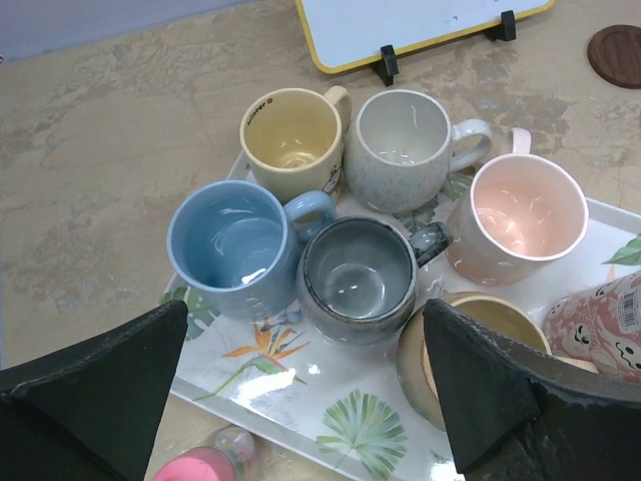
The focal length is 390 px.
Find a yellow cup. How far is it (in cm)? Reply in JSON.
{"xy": [292, 128], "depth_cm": 34.9}
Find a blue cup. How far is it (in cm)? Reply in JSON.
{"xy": [225, 241], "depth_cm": 35.5}
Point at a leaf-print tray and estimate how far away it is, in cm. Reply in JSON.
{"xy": [341, 426], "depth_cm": 32.2}
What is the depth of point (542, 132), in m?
0.42
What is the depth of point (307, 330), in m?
0.35
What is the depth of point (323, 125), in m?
0.33
